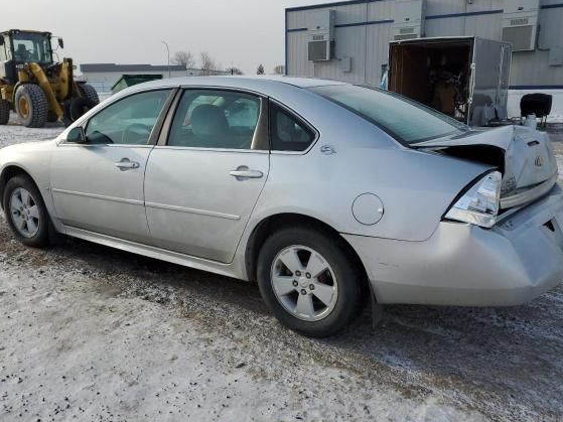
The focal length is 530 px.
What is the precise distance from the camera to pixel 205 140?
11.5 feet

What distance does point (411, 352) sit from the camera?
10.0ft

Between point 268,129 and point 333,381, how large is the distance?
149 cm

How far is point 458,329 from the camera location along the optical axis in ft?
10.9

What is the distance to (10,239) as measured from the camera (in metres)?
5.09

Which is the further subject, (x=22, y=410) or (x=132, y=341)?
(x=132, y=341)

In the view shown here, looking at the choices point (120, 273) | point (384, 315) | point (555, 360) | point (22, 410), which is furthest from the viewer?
point (120, 273)

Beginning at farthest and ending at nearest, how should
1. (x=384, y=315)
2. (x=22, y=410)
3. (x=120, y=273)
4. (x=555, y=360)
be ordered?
(x=120, y=273) → (x=384, y=315) → (x=555, y=360) → (x=22, y=410)

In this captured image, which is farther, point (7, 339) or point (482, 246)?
point (7, 339)

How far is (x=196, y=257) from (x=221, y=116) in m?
0.97

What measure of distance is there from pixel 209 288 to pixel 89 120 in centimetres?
166

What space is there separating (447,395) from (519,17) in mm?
18127

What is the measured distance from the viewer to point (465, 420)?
7.98ft

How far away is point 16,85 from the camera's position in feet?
55.6

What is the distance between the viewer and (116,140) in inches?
157

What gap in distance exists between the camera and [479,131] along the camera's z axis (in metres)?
3.59

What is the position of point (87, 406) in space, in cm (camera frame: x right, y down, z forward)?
(-93, 94, 252)

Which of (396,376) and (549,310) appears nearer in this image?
(396,376)

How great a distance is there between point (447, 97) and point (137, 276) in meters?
13.2

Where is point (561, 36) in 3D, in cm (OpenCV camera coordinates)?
(924, -576, 1771)

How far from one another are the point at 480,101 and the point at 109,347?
38.9 ft

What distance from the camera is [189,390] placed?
266cm

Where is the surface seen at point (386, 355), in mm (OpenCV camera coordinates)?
(592, 815, 3024)
